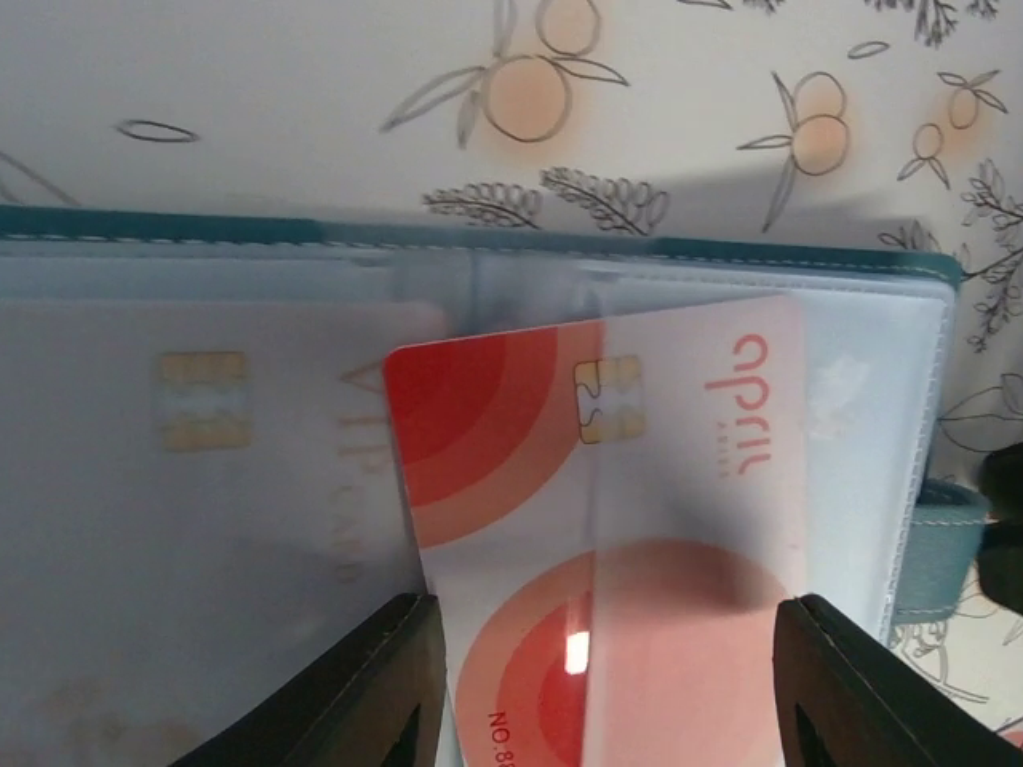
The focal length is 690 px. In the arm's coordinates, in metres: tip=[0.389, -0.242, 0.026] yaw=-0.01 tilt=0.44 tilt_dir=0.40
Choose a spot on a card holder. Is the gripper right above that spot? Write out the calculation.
Card holder: at (119, 326)
Going straight down, the gripper lands at: (604, 619)
Gap right in the picture ~ -0.053 m
Gap up in the picture ~ 0.045 m
Picture right, in the arm's axes = (cos(yaw), sin(yaw)) = (cos(-0.01), sin(-0.01)) = (1.000, -0.010)
Picture up, in the arm's axes = (-sin(yaw), cos(yaw)) = (0.010, 1.000)
Move = gap right * picture right + gap up * picture up = -0.053 * (1.000, -0.010) + 0.045 * (0.010, 1.000) = (-0.053, 0.046) m
Target = tip + move = (0.389, -0.242) + (-0.053, 0.046) = (0.336, -0.196) m
Length of the move = sqrt((-0.053)**2 + 0.046**2) = 0.070 m
Lined up (within 0.02 m)? 0.070 >= 0.02, so no
